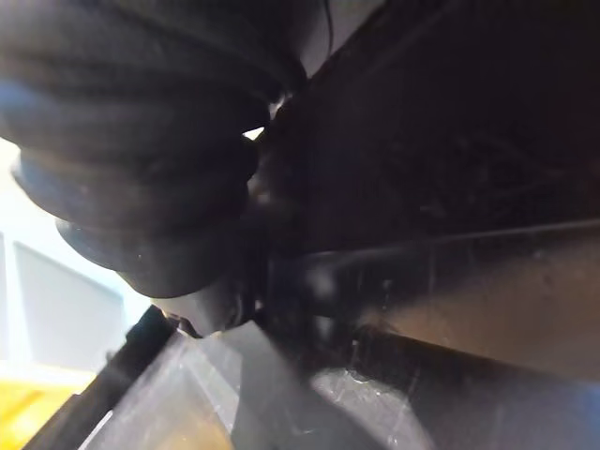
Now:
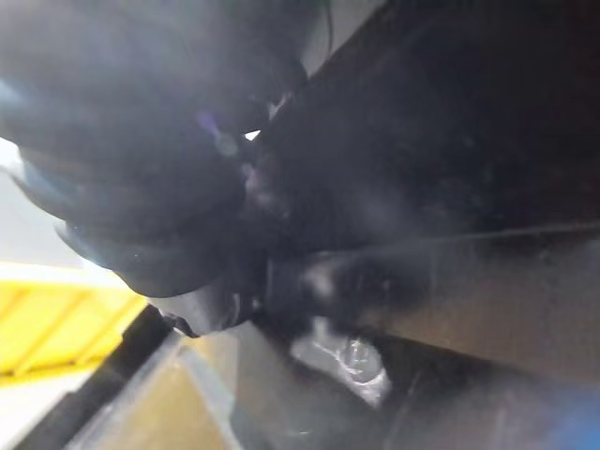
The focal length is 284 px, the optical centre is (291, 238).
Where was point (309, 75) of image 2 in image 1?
moved
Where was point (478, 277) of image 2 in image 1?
on the gripper
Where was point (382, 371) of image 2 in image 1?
moved
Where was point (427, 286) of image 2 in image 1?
on the gripper
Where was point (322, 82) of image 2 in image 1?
moved
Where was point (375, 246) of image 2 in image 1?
moved
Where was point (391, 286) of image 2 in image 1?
on the gripper
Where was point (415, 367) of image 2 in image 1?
on the gripper
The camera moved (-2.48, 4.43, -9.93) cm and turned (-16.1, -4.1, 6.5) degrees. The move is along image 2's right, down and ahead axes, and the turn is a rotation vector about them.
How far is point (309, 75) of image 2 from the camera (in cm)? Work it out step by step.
Same point in image 1: it moved, so can't triangulate
Estimated depth ≈ 6.3 cm
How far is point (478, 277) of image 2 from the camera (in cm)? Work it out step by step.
Same point in image 1: it moves with the camera, so can't triangulate
Estimated depth ≈ 5.5 cm
